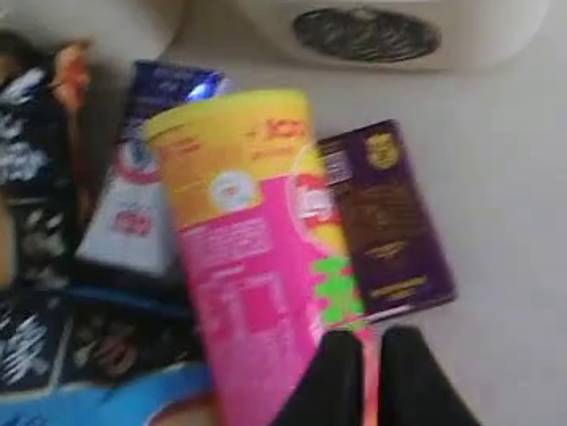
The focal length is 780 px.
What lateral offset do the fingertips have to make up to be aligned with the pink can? Left 4.4 centimetres.
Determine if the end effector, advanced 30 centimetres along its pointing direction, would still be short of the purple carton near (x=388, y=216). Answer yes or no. No.
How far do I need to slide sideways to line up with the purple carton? Right 1.0 centimetres.
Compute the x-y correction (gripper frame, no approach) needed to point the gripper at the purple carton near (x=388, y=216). Right 1.0 centimetres, down 7.1 centimetres.
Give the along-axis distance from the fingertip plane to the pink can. ~16.4 centimetres.
